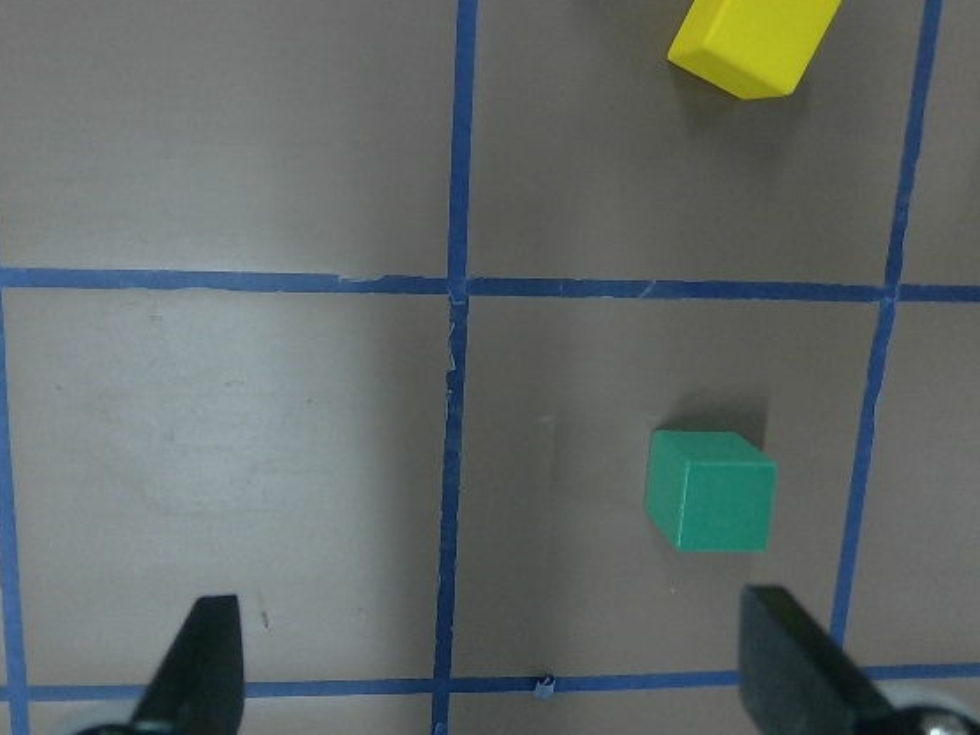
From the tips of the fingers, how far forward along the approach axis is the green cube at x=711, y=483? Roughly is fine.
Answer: Roughly 10 inches.
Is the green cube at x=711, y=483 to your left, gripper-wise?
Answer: no
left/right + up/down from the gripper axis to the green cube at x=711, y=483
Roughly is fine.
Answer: Right: 5 inches, down: 2 inches.
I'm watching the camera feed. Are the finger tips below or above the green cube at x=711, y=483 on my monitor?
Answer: Below.
